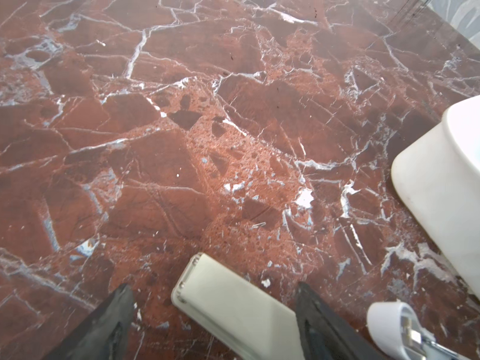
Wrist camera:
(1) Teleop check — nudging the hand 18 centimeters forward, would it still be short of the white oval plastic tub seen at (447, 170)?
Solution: No
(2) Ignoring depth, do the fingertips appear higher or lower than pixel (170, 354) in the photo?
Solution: The fingertips are higher in the photo.
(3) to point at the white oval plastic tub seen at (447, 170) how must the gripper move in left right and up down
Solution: About 17.9 centimeters right and 2.5 centimeters up.
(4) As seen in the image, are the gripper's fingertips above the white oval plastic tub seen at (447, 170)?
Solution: No.
